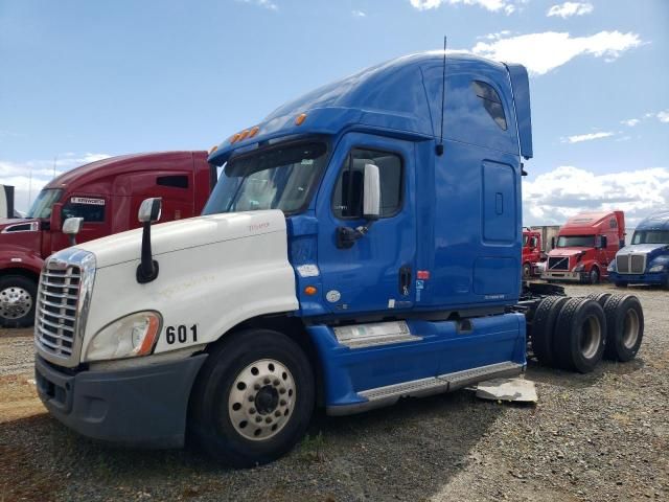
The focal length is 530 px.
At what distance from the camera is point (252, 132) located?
16.7 feet

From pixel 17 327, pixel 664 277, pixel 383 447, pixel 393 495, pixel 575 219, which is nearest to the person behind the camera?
pixel 393 495

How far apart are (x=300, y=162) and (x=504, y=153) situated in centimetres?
261

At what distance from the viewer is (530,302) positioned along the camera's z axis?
746cm

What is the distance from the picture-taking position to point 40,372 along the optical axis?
13.1ft

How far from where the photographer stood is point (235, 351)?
3.79 meters

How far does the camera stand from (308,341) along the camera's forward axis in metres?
4.33

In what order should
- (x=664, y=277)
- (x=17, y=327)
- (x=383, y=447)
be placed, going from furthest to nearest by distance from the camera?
1. (x=664, y=277)
2. (x=17, y=327)
3. (x=383, y=447)

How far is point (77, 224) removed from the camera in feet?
16.3

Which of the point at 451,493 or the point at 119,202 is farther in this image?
the point at 119,202

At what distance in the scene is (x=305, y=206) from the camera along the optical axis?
4301 mm

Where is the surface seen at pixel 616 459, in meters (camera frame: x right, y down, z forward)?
(2.26, 1.68, 4.26)

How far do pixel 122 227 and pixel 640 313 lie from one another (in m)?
9.08

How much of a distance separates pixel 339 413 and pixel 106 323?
75.2 inches

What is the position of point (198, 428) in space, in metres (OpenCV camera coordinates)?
(-0.95, 1.23, 3.69)

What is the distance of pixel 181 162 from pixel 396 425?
7300mm

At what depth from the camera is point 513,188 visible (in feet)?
19.8

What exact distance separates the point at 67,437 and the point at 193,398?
1.40m

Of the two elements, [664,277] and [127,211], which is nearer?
[127,211]

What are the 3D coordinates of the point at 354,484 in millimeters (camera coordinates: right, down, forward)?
(142, 1627, 3693)

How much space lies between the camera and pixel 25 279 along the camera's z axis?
9.54 metres

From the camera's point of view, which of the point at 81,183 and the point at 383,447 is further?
the point at 81,183

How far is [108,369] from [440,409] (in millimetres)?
3340
